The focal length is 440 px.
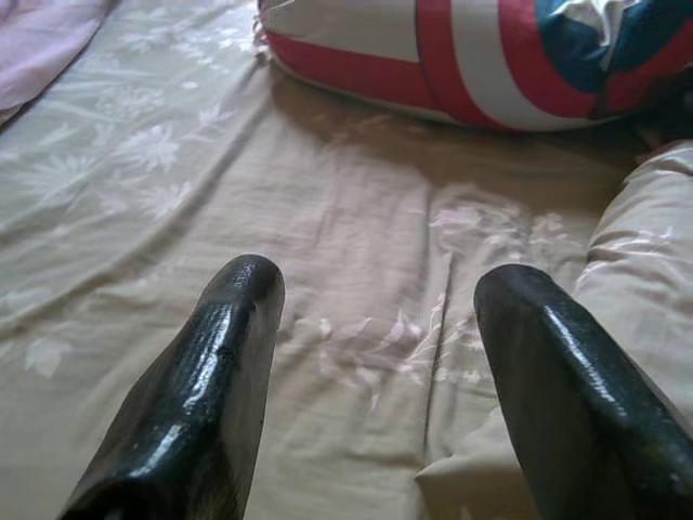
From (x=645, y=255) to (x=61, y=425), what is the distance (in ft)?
1.72

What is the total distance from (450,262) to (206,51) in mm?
546

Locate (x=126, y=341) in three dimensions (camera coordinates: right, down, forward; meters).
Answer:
(-0.195, 0.071, 0.384)

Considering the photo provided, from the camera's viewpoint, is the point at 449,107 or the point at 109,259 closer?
the point at 109,259

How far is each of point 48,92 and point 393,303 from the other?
551mm

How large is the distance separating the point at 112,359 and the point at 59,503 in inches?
4.30

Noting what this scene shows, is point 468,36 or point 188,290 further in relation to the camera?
point 468,36

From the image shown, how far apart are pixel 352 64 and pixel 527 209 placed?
0.31 metres

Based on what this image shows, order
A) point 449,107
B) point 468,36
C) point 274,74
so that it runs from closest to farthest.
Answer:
point 468,36 → point 449,107 → point 274,74

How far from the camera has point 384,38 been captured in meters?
0.57

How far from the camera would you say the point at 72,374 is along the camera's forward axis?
0.36 m

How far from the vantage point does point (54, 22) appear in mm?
634

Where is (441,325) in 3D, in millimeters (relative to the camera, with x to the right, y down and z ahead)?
(93, 65, 436)

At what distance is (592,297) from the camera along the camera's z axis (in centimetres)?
39.5

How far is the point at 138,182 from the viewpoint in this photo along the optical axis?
0.51 m

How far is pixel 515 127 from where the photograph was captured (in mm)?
631

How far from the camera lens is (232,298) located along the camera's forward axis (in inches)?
3.01

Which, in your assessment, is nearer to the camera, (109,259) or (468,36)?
(109,259)

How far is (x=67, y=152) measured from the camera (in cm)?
52.6

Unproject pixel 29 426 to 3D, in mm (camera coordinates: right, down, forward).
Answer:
(-241, 126, 331)

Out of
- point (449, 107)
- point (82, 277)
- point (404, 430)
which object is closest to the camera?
point (404, 430)

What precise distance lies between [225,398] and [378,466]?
32.1 centimetres

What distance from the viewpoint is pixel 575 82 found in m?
0.56
